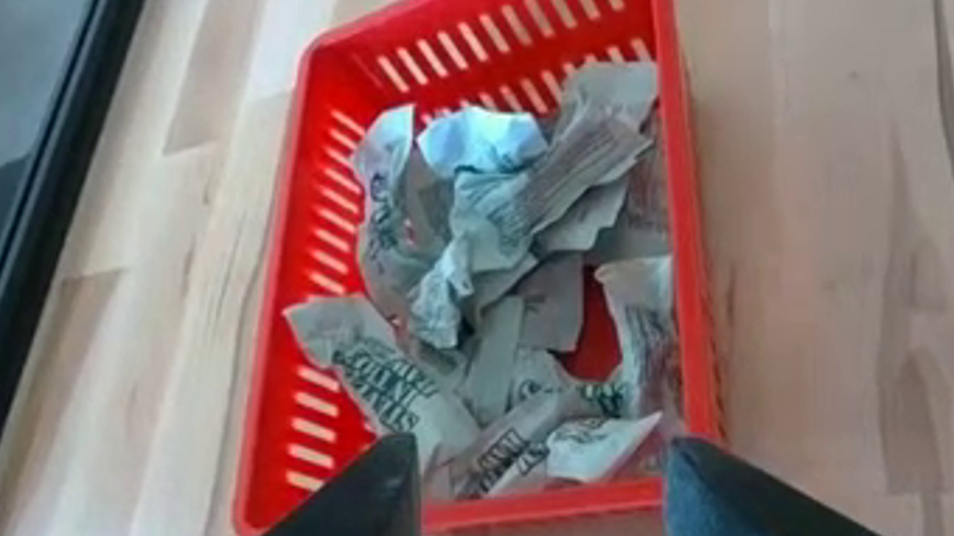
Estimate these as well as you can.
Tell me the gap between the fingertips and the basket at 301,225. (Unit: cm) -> Measured at the fingertips, my distance to the basket at 301,225 is 15.5 cm.
